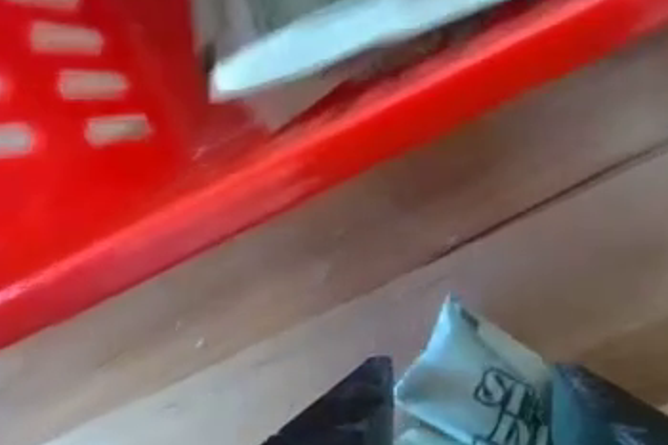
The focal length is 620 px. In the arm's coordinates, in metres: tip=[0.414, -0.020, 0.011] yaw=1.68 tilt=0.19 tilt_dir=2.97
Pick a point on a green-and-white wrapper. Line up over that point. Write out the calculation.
Green-and-white wrapper: pixel (481, 438)
Spot straight below the gripper: (481, 394)
Offset right in the picture ~ -0.001 m
Offset up in the picture ~ -0.007 m
Picture right, in the arm's axes = (cos(yaw), sin(yaw)) = (cos(1.68), sin(1.68)) = (-0.109, 0.994)
Picture up, in the arm's axes = (-sin(yaw), cos(yaw)) = (-0.994, -0.109)
Move = offset right * picture right + offset up * picture up = -0.001 * (-0.109, 0.994) + (-0.007) * (-0.994, -0.109) = (0.007, 0.000) m
New position = tip + move = (0.414, -0.020) + (0.007, 0.000) = (0.421, -0.020) m
Length of the move = sqrt(0.007**2 + 0.000**2) = 0.007 m
Lined up before the move (within 0.02 m)? 0.007 < 0.02, so yes
